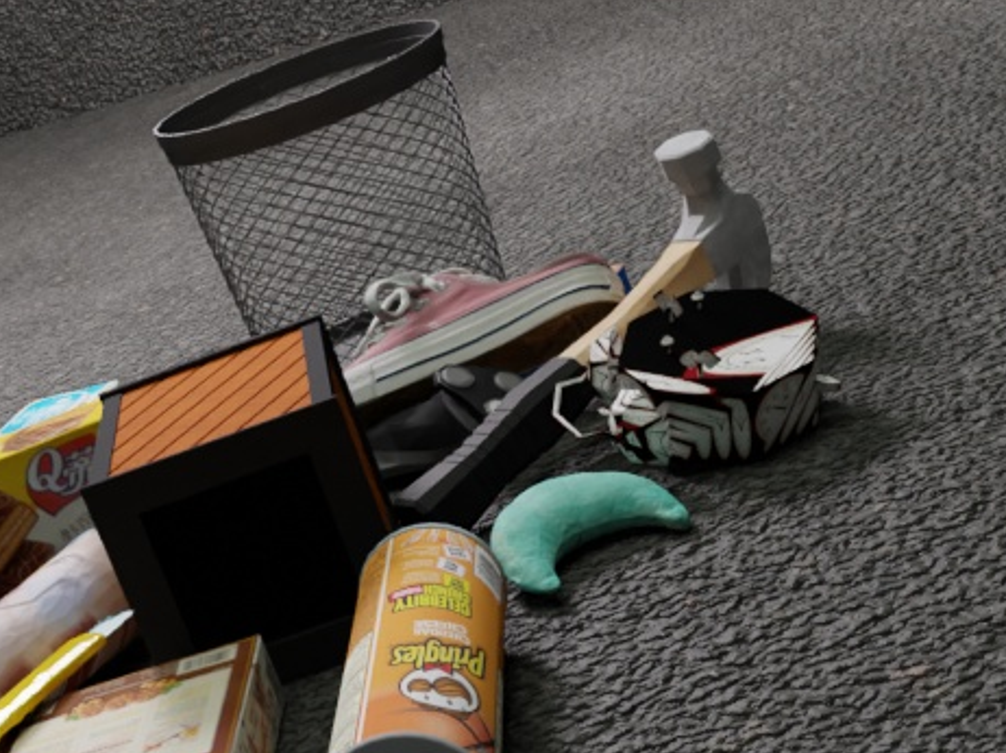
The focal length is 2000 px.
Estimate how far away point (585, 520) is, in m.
1.050
